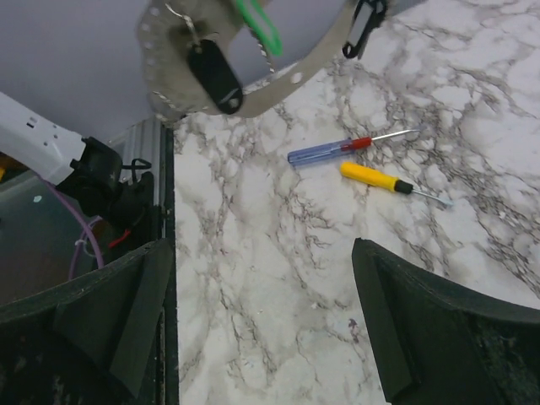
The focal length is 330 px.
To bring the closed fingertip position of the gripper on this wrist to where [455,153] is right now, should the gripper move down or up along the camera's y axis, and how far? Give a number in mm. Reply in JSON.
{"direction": "up", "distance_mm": 84}

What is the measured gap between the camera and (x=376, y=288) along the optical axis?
4.53 inches

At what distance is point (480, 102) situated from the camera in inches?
17.39

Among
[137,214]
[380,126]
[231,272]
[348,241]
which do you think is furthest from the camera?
[137,214]

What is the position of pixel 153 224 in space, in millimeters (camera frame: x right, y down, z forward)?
(-195, 33, 538)

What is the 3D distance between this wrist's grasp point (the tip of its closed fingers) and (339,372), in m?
0.235

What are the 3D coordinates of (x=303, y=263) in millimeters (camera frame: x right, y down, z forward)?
(37, 71, 402)

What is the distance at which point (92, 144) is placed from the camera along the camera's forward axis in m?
0.466

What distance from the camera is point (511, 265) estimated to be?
1.042 feet

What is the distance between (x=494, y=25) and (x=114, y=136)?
77.2 cm

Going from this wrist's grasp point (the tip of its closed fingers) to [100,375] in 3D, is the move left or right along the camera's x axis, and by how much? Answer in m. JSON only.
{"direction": "left", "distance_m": 0.041}

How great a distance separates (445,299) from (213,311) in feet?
1.211

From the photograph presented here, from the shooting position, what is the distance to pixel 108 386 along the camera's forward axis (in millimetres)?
94

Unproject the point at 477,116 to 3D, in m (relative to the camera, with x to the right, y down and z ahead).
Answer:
(0.269, -0.116, 0.431)

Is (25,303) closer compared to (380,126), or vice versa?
(25,303)

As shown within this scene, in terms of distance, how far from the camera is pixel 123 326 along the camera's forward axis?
103 mm

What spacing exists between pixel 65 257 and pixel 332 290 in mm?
478

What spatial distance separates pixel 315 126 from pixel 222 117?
21.0cm

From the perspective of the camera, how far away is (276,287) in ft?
1.306

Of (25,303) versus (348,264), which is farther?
(348,264)

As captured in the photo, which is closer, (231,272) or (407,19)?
(231,272)

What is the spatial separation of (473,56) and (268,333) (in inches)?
19.57

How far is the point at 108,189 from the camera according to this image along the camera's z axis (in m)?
0.471

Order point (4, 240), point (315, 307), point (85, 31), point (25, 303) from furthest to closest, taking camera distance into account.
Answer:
point (4, 240)
point (85, 31)
point (315, 307)
point (25, 303)

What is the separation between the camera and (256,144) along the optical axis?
22.17 inches

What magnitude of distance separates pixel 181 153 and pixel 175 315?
12.44 inches

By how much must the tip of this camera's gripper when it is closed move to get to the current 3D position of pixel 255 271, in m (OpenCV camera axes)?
(-0.016, 0.065, 0.272)
